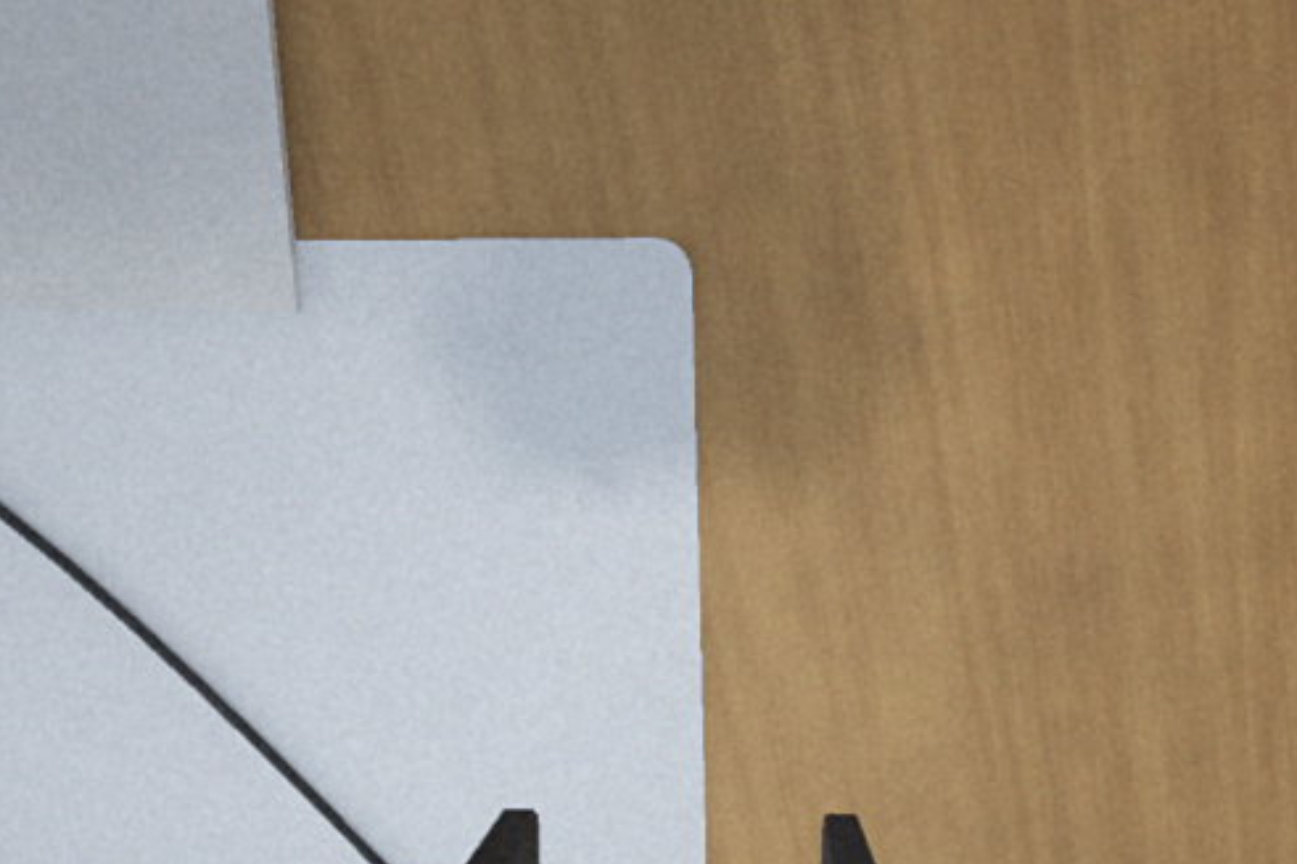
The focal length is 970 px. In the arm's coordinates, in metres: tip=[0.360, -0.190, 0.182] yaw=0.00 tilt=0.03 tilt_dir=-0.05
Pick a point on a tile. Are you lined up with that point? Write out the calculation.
Tile: pixel (128, 149)
Spot straight below the gripper: (702, 587)
Offset right in the image ~ -0.134 m
Offset up in the image ~ 0.106 m
Image right, in the arm's axes = (cos(yaw), sin(yaw)) = (cos(0.00), sin(0.00)) = (1.000, 0.000)
Image up, in the arm's axes = (-sin(yaw), cos(yaw)) = (0.000, 1.000)
Move = offset right * image right + offset up * image up = -0.134 * (1.000, 0.000) + 0.106 * (0.000, 1.000) = (-0.134, 0.106) m
Goal = tip + move = (0.360, -0.190) + (-0.134, 0.106) = (0.226, -0.084) m
Length of the move = sqrt((-0.134)**2 + 0.106**2) = 0.171 m
Lined up (within 0.02 m)? 0.171 >= 0.02, so no
